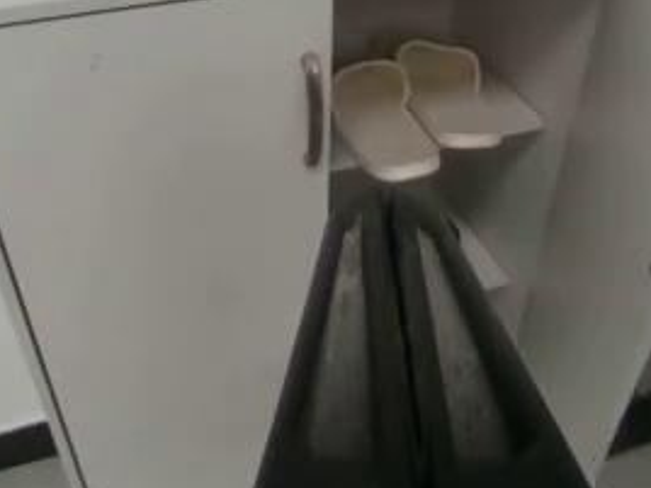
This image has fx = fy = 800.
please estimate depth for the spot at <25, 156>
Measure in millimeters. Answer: 550 millimeters
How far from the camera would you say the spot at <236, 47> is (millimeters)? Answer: 563 millimeters
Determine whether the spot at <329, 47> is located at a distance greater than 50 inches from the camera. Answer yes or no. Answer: No
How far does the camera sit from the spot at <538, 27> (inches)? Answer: 31.9 inches
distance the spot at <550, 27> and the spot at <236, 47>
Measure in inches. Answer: 14.6 inches
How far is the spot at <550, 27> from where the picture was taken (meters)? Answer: 0.790 meters
